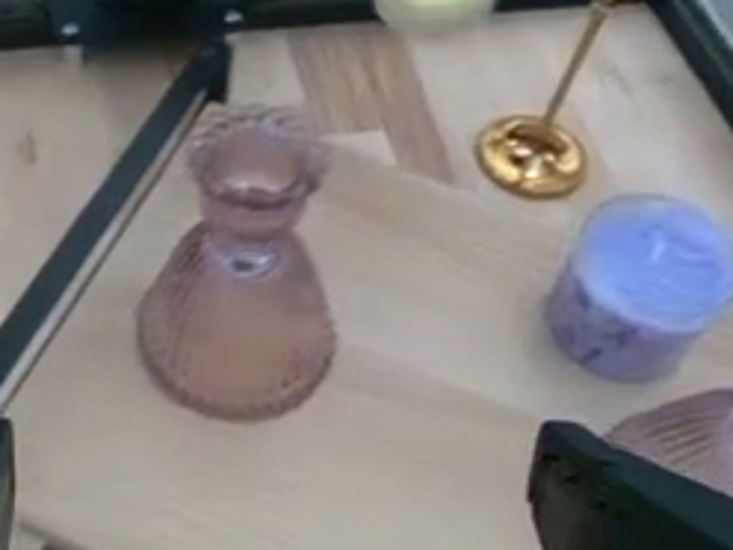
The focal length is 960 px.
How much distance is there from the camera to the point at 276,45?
0.654 m

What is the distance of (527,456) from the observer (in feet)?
1.067

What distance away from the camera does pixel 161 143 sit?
35.6 centimetres

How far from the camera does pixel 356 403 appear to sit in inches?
12.84

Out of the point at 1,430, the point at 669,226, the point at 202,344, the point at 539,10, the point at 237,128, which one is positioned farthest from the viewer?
the point at 539,10

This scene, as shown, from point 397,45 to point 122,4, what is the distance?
189 millimetres

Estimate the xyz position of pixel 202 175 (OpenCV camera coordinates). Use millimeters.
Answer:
(-46, -28, 264)

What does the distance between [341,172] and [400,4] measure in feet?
0.239

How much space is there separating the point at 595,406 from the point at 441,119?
0.328 metres

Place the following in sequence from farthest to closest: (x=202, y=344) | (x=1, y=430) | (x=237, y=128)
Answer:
1. (x=202, y=344)
2. (x=237, y=128)
3. (x=1, y=430)

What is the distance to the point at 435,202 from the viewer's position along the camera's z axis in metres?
0.387

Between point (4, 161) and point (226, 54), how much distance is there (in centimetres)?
23.3

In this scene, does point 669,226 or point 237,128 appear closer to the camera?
point 237,128

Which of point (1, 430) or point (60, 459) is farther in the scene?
point (60, 459)

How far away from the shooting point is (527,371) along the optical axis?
0.347 m

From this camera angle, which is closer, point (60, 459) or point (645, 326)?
point (60, 459)

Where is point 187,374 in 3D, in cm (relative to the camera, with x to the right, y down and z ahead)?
(-5.9, 3.2, 30.9)

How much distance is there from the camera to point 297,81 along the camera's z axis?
637 millimetres

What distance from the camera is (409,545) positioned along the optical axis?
0.299 m

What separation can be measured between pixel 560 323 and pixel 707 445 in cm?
7.2

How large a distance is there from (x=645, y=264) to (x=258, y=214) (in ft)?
0.449

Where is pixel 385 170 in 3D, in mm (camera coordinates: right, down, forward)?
(6, -42, 393)

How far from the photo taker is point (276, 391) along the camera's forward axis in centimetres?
31.3
